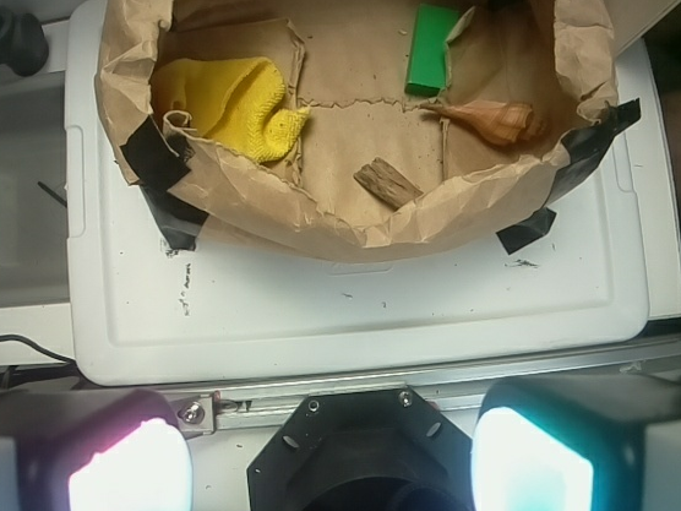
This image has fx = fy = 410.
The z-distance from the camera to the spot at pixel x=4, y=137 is 12.4 inches.
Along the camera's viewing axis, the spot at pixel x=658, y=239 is 11.7 inches out.
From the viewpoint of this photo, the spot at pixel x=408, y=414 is 10.1 inches away.
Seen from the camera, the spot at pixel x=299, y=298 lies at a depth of 11.0 inches.
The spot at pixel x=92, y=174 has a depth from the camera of 11.1 inches.
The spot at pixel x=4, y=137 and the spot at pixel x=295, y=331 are 11.9 inches apart.
